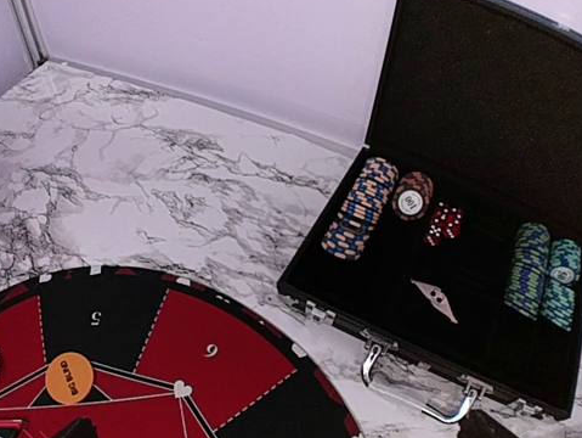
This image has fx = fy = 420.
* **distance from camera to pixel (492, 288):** 0.386 meters
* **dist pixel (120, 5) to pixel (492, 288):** 0.602 meters
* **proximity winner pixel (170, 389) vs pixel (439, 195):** pixel (170, 389)
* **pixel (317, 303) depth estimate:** 0.349 meters
